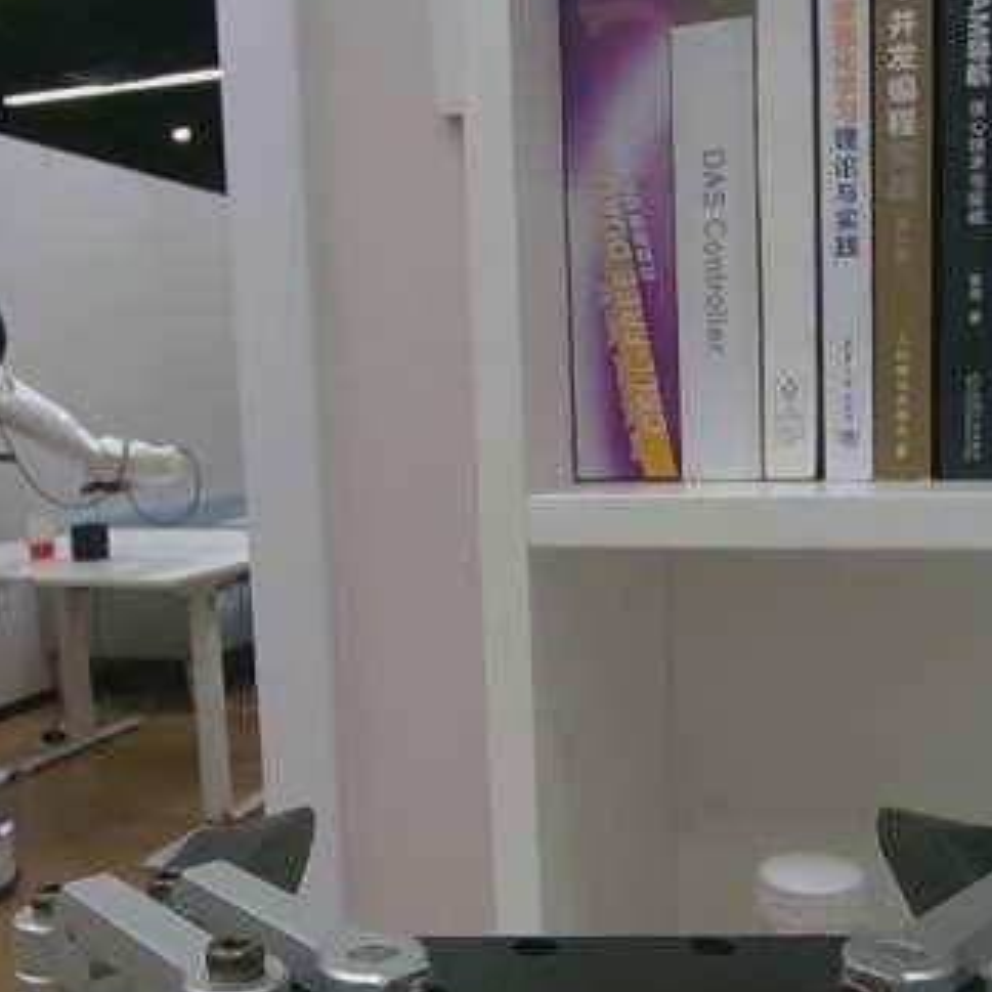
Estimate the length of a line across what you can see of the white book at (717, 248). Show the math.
True size ≈ 3.0 cm
Endpoints: (676, 250), (756, 248)
Size in pixels = √((756 − 676)² + (250 − 248)²) = 80 px
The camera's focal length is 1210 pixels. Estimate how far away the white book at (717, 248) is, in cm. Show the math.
Distance = focal length × true size ÷ size in pixels = 1210 × 3.0 ÷ 80 = 45.4 cm
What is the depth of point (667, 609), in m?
0.656
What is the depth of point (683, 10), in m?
0.453
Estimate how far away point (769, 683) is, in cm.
65.1
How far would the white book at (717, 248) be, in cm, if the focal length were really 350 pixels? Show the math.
Distance = focal length × true size ÷ size in pixels = 350 × 3.0 ÷ 80 = 13.1 cm
